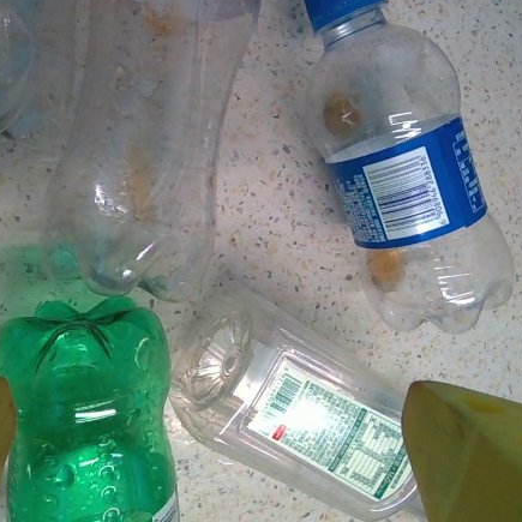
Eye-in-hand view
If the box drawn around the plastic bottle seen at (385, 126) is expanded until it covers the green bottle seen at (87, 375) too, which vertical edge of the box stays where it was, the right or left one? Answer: right
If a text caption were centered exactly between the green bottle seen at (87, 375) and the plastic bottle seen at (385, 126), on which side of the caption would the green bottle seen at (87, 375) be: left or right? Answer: left
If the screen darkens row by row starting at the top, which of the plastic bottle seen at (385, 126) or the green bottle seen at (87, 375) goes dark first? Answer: the plastic bottle
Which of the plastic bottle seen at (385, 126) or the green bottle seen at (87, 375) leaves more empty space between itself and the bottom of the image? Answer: the plastic bottle
